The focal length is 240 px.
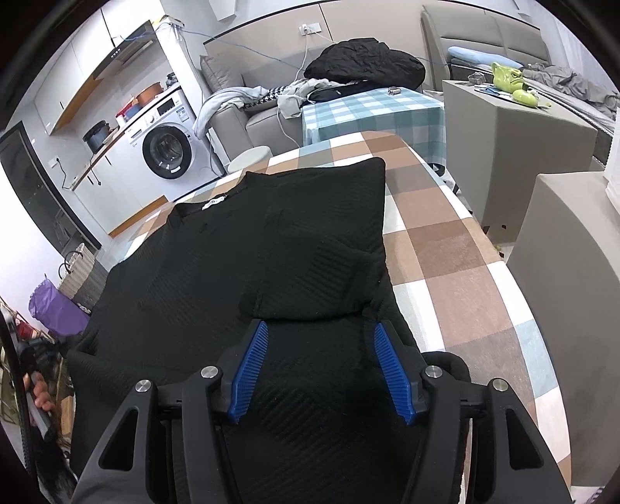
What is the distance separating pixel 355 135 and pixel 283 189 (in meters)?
0.225

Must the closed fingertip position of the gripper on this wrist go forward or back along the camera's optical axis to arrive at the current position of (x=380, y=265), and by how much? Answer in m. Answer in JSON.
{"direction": "forward", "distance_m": 0.059}

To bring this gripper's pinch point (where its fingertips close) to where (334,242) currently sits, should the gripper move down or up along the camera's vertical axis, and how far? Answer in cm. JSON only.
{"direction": "up", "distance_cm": 5.8}

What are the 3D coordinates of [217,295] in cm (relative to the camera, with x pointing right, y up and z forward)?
(-11.8, -3.4, 25.1)

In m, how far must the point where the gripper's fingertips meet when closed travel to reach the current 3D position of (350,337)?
0.061

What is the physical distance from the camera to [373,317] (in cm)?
17.3

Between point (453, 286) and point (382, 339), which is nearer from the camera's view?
point (382, 339)

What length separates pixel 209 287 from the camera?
0.262 m

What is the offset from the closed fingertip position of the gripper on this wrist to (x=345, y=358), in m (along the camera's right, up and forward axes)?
(0.018, -0.034, 0.041)

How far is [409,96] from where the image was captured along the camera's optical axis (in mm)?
864

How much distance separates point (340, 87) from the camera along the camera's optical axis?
1.089 metres

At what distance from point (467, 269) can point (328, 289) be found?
0.130 metres

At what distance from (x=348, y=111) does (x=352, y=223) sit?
2.884 feet

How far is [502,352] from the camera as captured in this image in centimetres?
13.4

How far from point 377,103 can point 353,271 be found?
3.347ft

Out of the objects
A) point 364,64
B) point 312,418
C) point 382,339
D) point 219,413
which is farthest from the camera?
point 364,64

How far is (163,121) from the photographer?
127.2cm

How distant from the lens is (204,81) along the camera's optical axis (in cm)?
120.6

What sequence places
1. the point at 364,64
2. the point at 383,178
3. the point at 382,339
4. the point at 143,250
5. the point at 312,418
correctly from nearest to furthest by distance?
the point at 382,339 → the point at 312,418 → the point at 383,178 → the point at 143,250 → the point at 364,64

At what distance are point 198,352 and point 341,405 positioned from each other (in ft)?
0.518

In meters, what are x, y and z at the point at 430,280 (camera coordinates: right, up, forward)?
(0.098, -0.013, 0.195)

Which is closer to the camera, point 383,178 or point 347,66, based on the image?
point 383,178

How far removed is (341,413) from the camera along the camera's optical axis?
0.138 meters

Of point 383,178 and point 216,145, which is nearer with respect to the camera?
point 383,178

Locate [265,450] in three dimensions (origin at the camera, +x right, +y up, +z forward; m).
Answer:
(-0.042, -0.142, 0.137)

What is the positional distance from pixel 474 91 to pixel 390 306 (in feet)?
2.234

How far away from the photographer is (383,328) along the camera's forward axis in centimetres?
10.6
